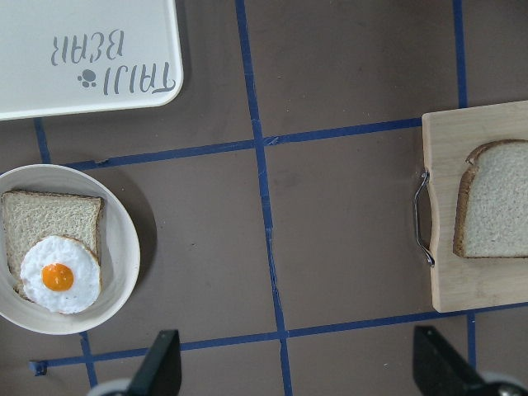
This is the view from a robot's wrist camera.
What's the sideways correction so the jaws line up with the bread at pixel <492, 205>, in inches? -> 9.5 inches right
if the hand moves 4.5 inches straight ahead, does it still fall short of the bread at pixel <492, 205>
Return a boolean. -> True
